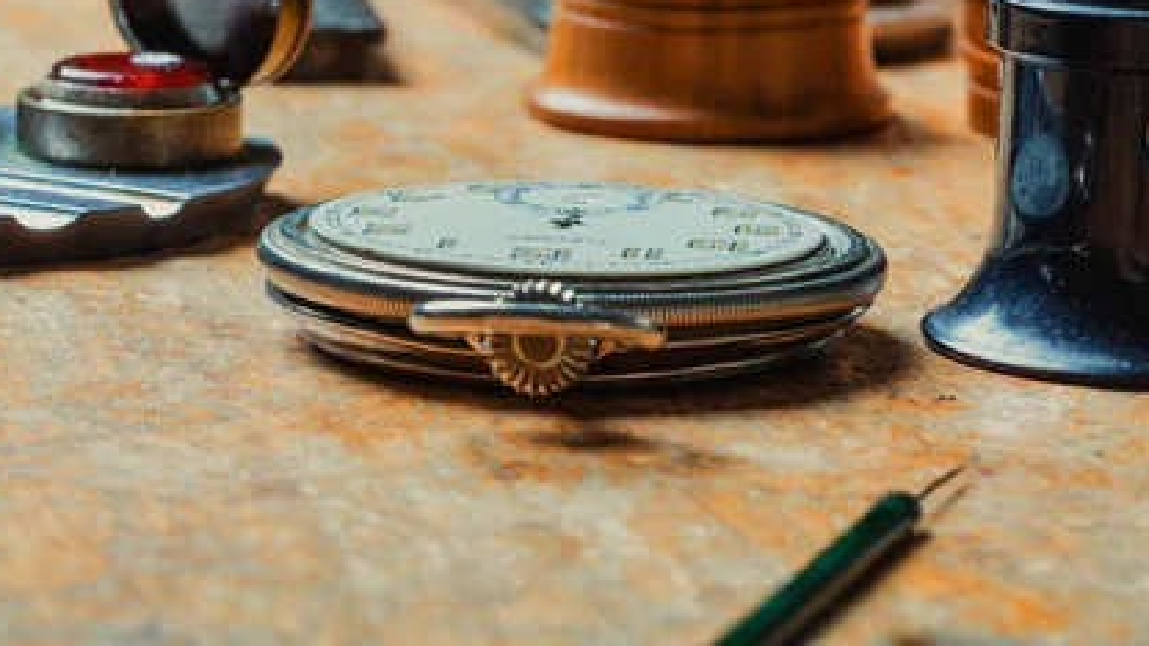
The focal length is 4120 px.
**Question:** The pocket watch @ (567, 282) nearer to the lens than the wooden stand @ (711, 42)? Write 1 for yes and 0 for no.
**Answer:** 1

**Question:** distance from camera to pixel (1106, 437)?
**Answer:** About 31.7 cm.

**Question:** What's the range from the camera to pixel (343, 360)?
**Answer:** Its depth is about 33.2 cm.

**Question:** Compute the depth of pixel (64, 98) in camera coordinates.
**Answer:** Pixel (64, 98) sits about 37.6 cm away.

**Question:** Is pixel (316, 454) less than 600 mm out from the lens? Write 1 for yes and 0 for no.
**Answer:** 1

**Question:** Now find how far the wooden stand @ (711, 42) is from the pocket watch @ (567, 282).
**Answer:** Best guess: 10.0 cm.

